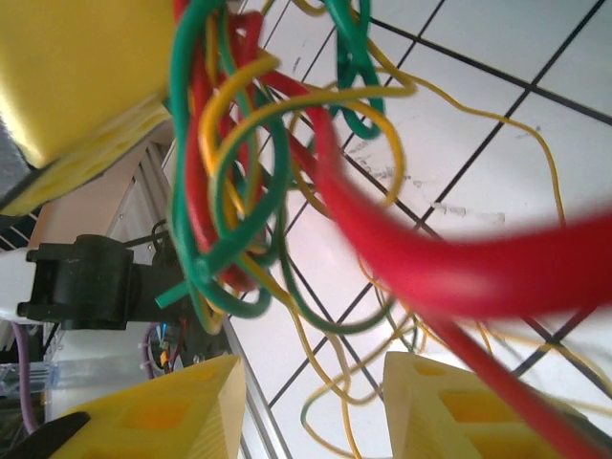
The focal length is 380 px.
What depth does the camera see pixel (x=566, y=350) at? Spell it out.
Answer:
Eighteen centimetres
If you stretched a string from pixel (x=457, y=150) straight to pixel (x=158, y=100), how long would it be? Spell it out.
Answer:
Twenty-one centimetres
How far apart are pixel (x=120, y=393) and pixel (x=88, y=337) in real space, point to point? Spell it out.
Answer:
Seventy centimetres
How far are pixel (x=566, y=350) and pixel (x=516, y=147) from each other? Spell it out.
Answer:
Eleven centimetres
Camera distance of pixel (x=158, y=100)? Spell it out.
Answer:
Eight centimetres
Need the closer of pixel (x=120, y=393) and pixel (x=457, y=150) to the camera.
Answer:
Pixel (x=120, y=393)
